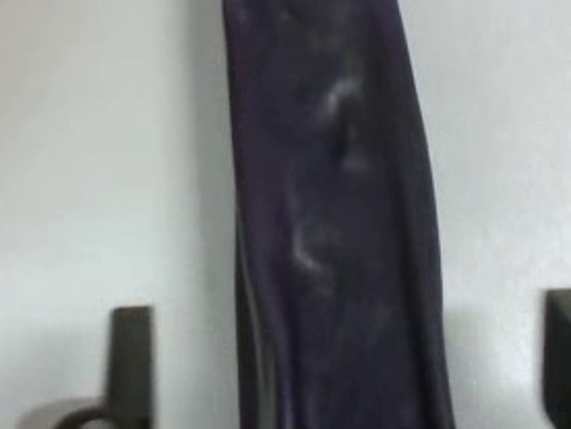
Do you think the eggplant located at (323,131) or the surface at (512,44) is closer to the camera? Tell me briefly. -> Going with the eggplant located at (323,131).
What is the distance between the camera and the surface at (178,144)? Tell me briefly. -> It's 9.5 inches away.
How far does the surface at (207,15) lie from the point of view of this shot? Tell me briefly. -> Its depth is about 9.7 inches.
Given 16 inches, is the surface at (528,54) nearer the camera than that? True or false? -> true
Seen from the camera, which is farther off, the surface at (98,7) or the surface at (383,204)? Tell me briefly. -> The surface at (98,7), it's more distant.
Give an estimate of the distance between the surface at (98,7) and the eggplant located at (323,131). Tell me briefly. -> About 2.5 inches apart.
